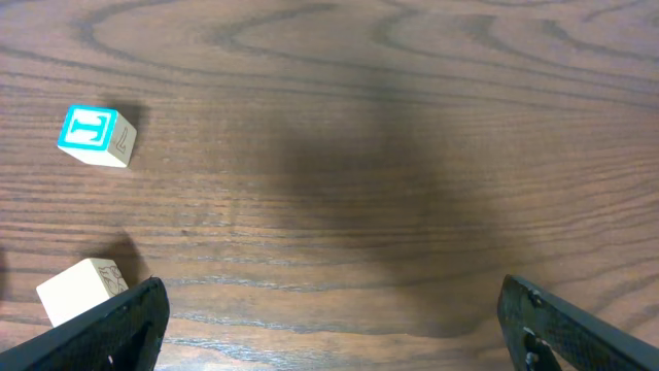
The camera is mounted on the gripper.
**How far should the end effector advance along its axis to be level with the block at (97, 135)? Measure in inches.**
About 5.2in along the axis.

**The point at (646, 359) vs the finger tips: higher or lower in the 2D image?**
The point at (646, 359) is lower in the 2D image.

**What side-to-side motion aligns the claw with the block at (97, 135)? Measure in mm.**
146mm to the left.

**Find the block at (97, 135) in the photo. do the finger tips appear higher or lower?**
The finger tips are lower in the photo.

